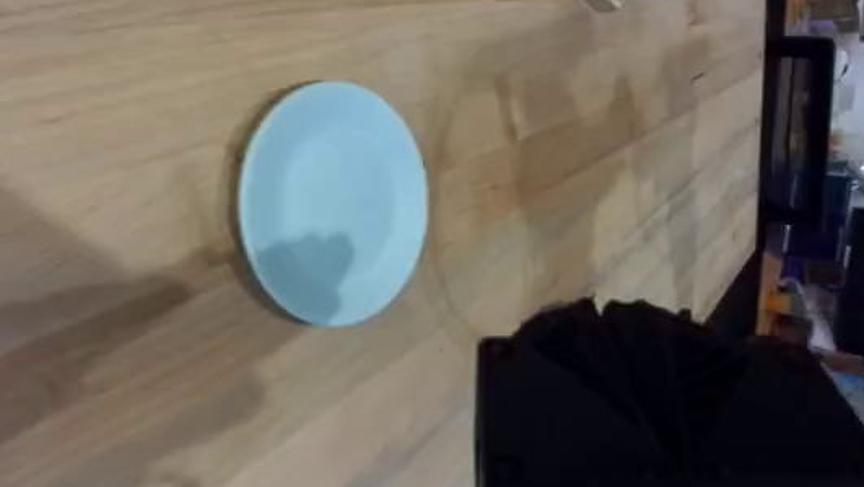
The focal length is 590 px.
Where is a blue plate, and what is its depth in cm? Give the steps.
Location: (332, 196)
Edges: (332, 83), (332, 324)
Size in the image = 324 - 83 = 241 px
Physical size ≈ 11.2 cm
Distance from the camera = focal length · physical size / size in the image = 590 · 11.2 / 241 = 27.4 cm
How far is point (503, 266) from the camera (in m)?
0.415
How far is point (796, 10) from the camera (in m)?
1.896
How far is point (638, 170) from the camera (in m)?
0.592
